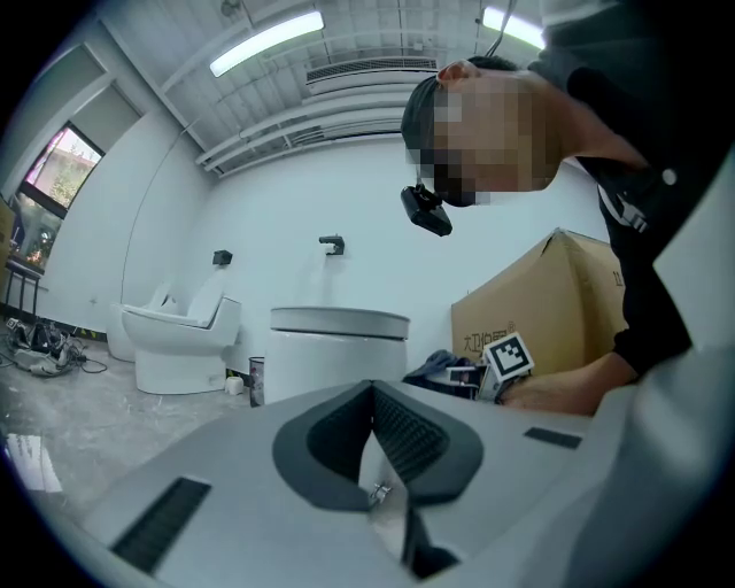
front-most of point [416, 318], point [391, 199] ... point [416, 318]
less depth (point [474, 378] vs point [507, 233]) ... point [474, 378]
point [350, 329]/point [354, 267] closer to camera ... point [350, 329]
camera depth of point [384, 315] ... 29.0 cm
